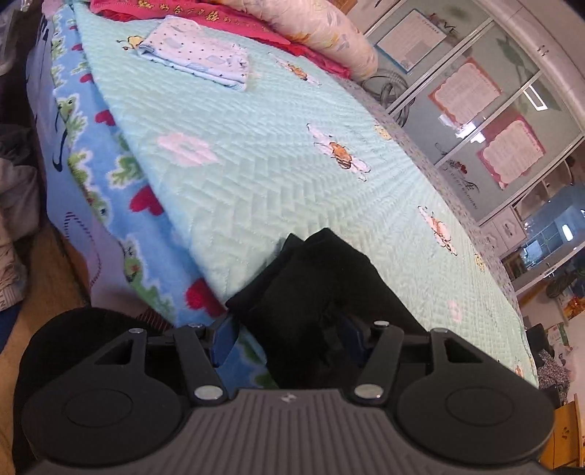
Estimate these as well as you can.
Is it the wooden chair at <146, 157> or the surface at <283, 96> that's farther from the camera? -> Wooden chair not visible.
Compared with the surface at <315, 278>, is the surface at <296, 128> farther from the camera? True or false? -> True.
